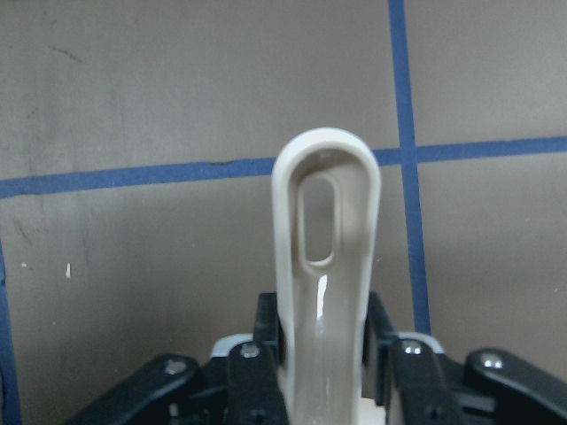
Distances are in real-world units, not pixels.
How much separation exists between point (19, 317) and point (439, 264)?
0.240m

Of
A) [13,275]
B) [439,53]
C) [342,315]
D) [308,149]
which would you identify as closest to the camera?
[308,149]

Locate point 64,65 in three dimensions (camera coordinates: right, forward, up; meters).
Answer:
(-0.123, 0.225, 0.080)

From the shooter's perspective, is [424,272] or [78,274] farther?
[424,272]

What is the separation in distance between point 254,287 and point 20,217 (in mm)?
133

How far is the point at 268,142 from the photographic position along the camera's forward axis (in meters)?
0.238

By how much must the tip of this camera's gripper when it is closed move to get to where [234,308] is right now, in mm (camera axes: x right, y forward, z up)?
(-44, 78, -17)

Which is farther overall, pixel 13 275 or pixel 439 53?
pixel 439 53

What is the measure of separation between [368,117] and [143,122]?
0.128 metres

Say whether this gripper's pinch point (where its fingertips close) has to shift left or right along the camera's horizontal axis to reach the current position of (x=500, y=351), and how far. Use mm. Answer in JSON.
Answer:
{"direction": "right", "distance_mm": 42}

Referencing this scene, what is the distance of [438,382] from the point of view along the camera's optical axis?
0.088 meters

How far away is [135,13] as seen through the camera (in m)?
0.228

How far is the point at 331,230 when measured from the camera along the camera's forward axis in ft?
0.792

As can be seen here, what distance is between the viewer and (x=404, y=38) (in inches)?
9.65

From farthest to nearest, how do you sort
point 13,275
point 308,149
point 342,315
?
point 13,275 > point 342,315 > point 308,149

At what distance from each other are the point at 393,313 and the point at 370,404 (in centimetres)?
5.2

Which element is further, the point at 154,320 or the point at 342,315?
the point at 154,320

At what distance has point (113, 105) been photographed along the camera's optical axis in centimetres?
22.8

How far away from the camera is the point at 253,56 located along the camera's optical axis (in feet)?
0.774

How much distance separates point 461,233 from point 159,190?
0.179 metres

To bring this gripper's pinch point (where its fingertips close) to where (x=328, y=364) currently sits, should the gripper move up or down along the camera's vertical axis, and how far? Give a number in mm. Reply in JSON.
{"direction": "down", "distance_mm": 21}

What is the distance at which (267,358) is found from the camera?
106mm

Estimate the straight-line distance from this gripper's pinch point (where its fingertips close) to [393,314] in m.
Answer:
0.104

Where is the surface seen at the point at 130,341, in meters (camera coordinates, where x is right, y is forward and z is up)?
(-0.090, 0.231, -0.073)

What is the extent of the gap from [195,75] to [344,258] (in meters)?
0.144

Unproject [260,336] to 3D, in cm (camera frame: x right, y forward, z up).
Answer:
(-0.9, 12.0, -3.6)

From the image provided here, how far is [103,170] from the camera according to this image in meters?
0.228
